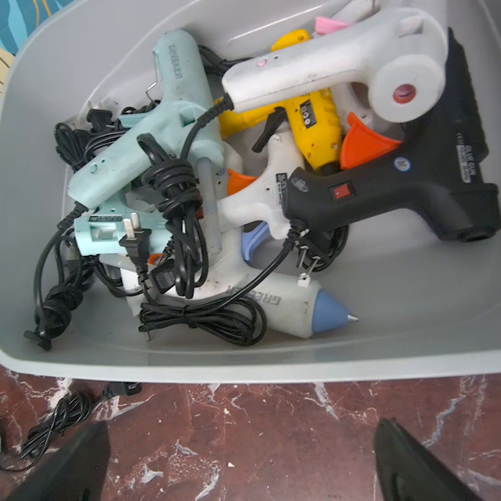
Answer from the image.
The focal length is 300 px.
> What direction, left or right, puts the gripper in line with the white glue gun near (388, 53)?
Right for the white glue gun near (388, 53).
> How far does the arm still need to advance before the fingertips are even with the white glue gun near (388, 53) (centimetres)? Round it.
15 centimetres more.
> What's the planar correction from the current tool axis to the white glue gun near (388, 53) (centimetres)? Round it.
It's 9 centimetres to the right and 11 centimetres up.
